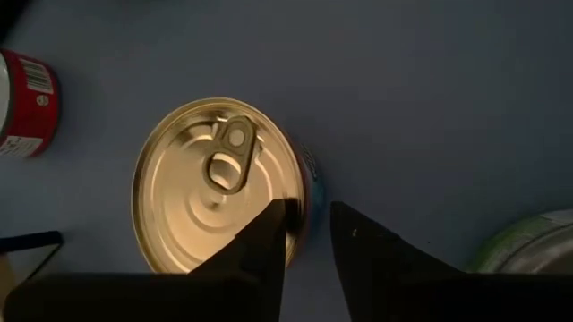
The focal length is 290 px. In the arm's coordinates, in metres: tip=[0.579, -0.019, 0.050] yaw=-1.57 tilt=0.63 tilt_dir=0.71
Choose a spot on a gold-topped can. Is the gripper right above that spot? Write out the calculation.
Gold-topped can: at (219, 182)
Going straight down, the gripper lands at: (315, 214)
Error right in the picture ≈ -0.033 m
Error up in the picture ≈ 0.012 m
Picture right, in the arm's axes = (cos(yaw), sin(yaw)) = (cos(-1.57), sin(-1.57)) = (0.001, -1.000)
Picture up, in the arm's axes = (-sin(yaw), cos(yaw)) = (1.000, 0.001)
Move = error right × picture right + error up × picture up = -0.033 × (0.001, -1.000) + 0.012 × (1.000, 0.001) = (0.012, 0.033) m
New position = tip + move = (0.579, -0.019) + (0.012, 0.033) = (0.591, 0.014) m
Distance to move = √(0.012² + 0.033²) = 0.035 m
Lined up (within 0.02 m)? 0.035 ≥ 0.02, so no
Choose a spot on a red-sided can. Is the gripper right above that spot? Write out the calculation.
Red-sided can: at (21, 116)
Going straight down, the gripper lands at: (315, 214)
Error right in the picture ≈ -0.214 m
Error up in the picture ≈ 0.063 m
Picture right, in the arm's axes = (cos(yaw), sin(yaw)) = (cos(-1.57), sin(-1.57)) = (0.001, -1.000)
Picture up, in the arm's axes = (-sin(yaw), cos(yaw)) = (1.000, 0.001)
Move = error right × picture right + error up × picture up = -0.214 × (0.001, -1.000) + 0.063 × (1.000, 0.001) = (0.063, 0.214) m
New position = tip + move = (0.579, -0.019) + (0.063, 0.214) = (0.642, 0.195) m
Distance to move = √(0.063² + 0.214²) = 0.223 m
Lined up (within 0.02 m)? 0.223 ≥ 0.02, so no
